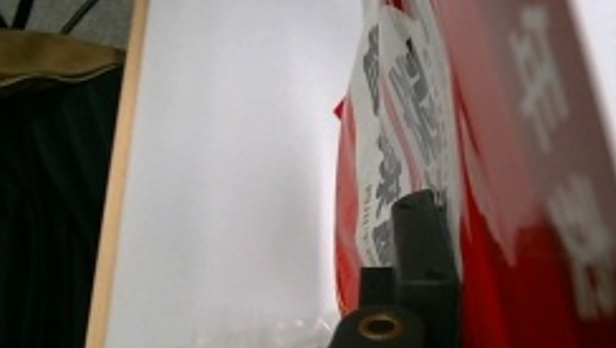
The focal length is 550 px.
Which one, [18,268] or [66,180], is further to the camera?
[66,180]

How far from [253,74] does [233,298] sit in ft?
0.419

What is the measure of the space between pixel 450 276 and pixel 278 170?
230mm

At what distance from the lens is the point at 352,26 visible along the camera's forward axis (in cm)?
33.2

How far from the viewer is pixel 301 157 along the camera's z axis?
1.011 feet

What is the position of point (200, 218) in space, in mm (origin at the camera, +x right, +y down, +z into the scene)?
(-55, 24, 303)

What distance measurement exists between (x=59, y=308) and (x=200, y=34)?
0.627ft

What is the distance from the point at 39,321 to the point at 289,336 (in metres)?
0.169

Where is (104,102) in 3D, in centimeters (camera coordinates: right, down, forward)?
(-14.9, -5.3, 43.8)

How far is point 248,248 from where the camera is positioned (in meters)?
0.296

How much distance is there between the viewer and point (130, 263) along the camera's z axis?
0.299 m

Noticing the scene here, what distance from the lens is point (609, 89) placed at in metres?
0.311

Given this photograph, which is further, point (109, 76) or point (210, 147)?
point (109, 76)

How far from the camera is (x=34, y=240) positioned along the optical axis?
37.1cm

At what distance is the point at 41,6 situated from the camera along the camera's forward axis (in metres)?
1.167

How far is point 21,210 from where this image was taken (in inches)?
14.78

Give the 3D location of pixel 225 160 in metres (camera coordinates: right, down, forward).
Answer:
(-0.043, -0.007, 0.312)

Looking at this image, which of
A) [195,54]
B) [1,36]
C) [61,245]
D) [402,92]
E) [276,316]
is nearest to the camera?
[402,92]

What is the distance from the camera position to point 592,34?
323mm

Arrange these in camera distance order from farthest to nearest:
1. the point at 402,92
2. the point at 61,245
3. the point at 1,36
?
the point at 1,36 → the point at 61,245 → the point at 402,92

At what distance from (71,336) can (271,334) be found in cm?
15.2

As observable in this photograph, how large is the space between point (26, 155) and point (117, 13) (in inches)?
32.34

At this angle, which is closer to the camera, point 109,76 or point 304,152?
point 304,152
